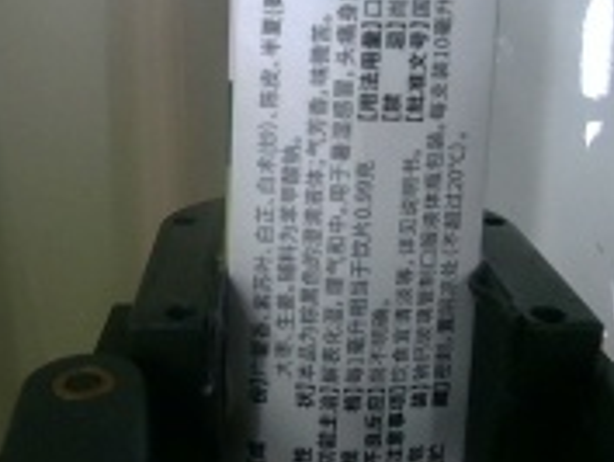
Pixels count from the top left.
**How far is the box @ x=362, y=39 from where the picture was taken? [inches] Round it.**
I'd estimate 3in.

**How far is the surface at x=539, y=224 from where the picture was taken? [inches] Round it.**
I'd estimate 7in.

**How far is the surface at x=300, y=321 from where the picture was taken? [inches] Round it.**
I'd estimate 3in.

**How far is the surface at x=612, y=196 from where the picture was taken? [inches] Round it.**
I'd estimate 7in.

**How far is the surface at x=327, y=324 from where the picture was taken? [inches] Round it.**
I'd estimate 3in.

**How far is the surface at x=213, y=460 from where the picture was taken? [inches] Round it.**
I'd estimate 3in.

